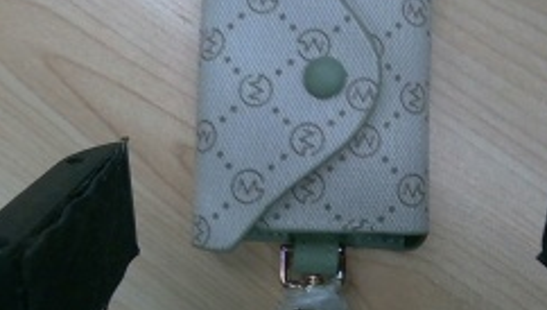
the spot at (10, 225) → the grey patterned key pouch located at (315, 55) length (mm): 79
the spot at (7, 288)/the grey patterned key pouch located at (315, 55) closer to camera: spot at (7, 288)
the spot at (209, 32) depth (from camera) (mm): 129
